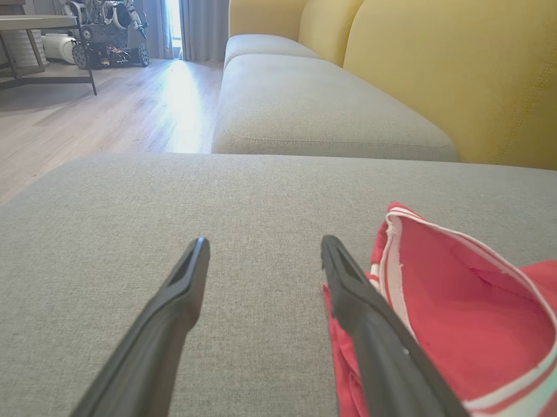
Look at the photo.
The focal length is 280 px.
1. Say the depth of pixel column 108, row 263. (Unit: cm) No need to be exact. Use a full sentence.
Pixel column 108, row 263 appears at a camera distance of 22 cm.
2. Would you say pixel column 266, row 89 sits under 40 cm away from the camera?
no
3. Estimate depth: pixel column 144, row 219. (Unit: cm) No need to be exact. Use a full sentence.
Relative to the camera, pixel column 144, row 219 sits at a depth of 27 cm.
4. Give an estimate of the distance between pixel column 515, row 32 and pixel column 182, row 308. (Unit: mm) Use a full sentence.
The estimated distance from pixel column 182, row 308 to pixel column 515, row 32 is 814 mm.
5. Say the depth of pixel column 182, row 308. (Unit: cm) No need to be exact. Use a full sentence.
Seen from the camera, pixel column 182, row 308 lies at a depth of 7 cm.
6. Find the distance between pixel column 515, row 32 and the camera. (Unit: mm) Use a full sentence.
The camera sees pixel column 515, row 32 at a depth of 584 mm.
